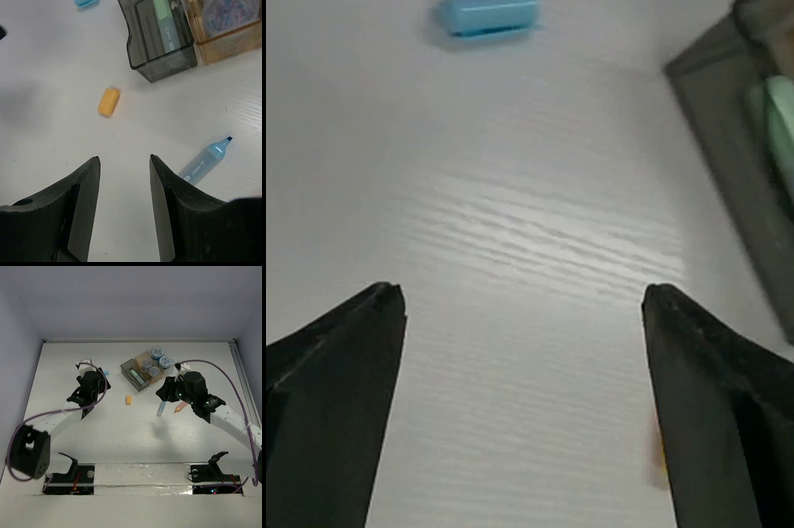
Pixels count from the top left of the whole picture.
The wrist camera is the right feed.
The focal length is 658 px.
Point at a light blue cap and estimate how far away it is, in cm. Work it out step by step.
Location: (488, 14)
Edges: (436, 20), (538, 11)
Size in pixels = √((538 - 436)² + (20 - 11)²) = 102 px
True size ≈ 4.5 cm
Depth = focal length × true size / size in pixels = 658 × 4.5 / 102 = 29.0 cm
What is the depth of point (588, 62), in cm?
31.1
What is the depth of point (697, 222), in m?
0.316
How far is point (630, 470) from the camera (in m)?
0.282
